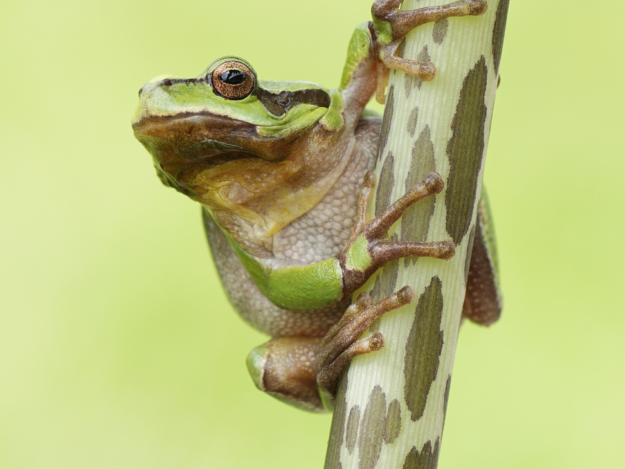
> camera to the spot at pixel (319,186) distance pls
Its depth is about 11.4 cm.
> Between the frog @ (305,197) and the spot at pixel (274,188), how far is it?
About 0.3 cm.
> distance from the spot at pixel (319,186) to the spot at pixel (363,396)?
Roughly 2.2 cm in a straight line.
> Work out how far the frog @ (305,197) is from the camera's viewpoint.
11.4 cm, roughly.
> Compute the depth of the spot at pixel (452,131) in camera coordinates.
I'd say 9.7 cm.
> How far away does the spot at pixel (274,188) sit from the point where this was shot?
11.3 cm or so.
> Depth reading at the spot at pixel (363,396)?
Approximately 9.9 cm.
